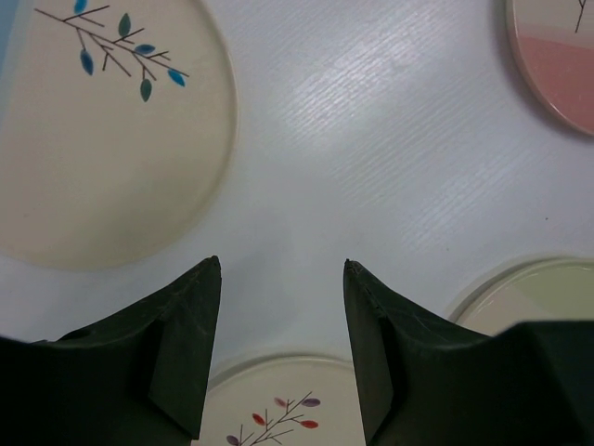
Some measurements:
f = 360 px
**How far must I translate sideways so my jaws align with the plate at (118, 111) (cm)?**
10.7 centimeters to the left

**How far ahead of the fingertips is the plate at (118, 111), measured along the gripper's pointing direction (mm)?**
119 millimeters

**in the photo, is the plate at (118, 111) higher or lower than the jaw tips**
higher

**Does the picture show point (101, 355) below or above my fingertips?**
below

